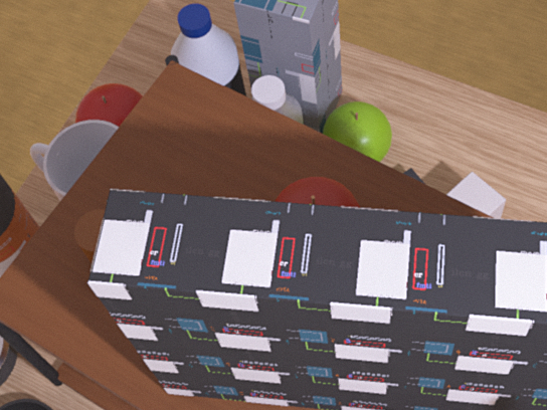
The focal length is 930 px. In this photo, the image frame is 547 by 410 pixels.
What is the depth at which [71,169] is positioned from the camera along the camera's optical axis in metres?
0.935

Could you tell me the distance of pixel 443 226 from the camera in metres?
0.469

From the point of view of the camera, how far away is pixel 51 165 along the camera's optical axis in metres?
0.891

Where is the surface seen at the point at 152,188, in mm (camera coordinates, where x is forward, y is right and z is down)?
(740, -96, -13)

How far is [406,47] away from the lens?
176.8 centimetres

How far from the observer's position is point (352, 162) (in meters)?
0.733

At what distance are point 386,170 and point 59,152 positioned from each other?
34.4cm

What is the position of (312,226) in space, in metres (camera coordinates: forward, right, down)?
(0.476, 0.020, 0.011)

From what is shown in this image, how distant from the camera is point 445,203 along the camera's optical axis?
71.0 cm

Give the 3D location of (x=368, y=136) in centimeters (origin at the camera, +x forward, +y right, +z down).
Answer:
(91.0, 9.3, -6.8)

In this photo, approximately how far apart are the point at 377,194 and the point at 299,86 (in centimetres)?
21.1

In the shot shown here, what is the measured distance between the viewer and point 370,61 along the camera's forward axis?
40.21 inches

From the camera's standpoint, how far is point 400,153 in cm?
96.7

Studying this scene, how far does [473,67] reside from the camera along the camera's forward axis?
1734mm
